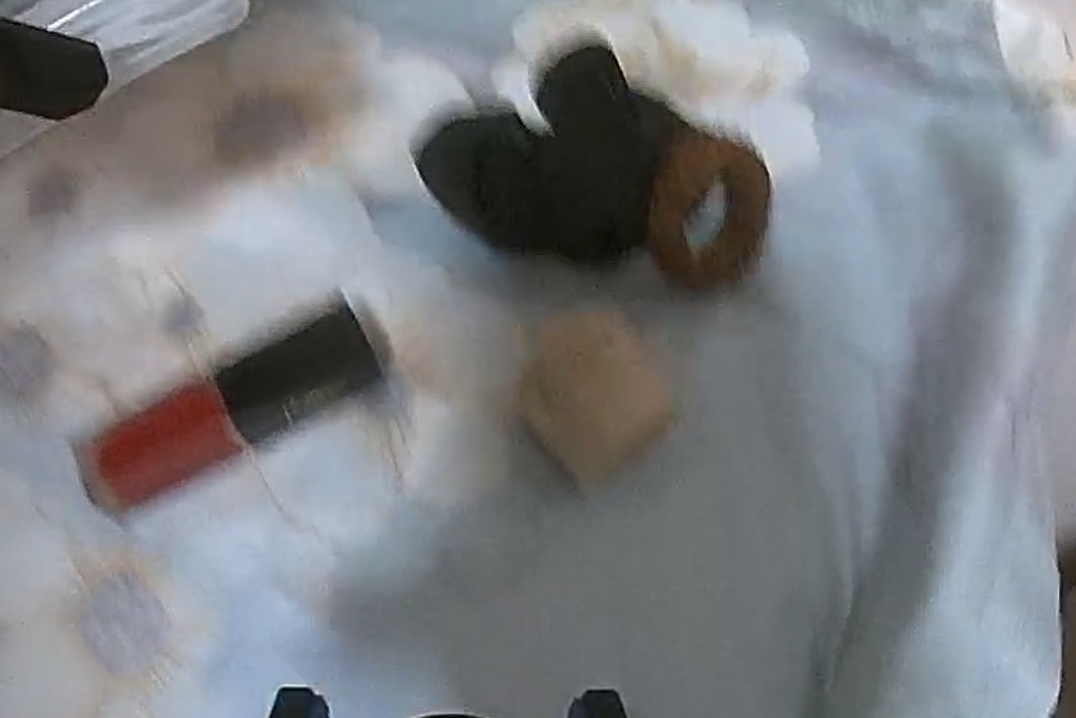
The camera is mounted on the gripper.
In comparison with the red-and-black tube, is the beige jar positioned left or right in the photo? right
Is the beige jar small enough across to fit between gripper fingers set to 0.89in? No.
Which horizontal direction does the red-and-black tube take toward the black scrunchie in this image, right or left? right
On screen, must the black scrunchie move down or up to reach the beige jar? down
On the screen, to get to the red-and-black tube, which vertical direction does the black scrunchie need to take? down
